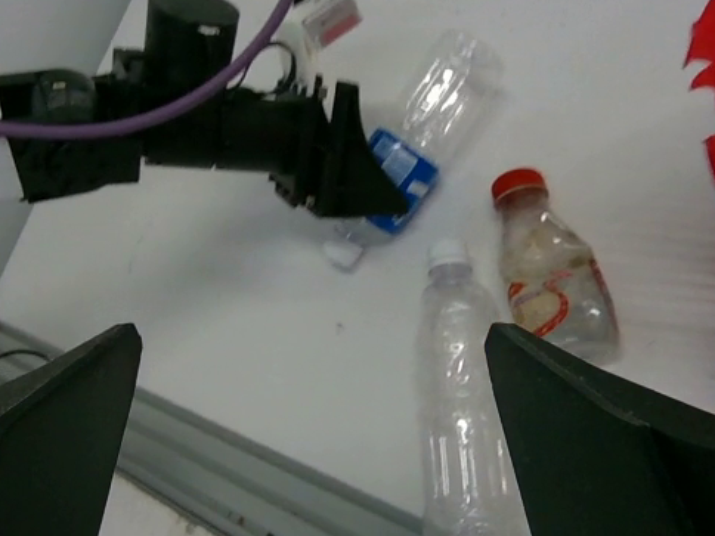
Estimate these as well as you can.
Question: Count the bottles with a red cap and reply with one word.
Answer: One

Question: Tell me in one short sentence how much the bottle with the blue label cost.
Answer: I can't tell what the bottle with the blue label cost from the photo.

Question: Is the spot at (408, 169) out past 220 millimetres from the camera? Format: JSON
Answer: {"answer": true}

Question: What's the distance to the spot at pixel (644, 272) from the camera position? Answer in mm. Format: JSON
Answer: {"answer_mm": 406}

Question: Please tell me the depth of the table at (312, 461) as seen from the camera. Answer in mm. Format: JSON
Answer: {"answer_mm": 472}

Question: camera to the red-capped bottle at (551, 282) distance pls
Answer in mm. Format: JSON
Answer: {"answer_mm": 386}

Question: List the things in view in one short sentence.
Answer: I can see clear plastic bottles, a black robot gripper, a purple cable, a white table, a grey metal rail, dark gripper fingers and part of something red.

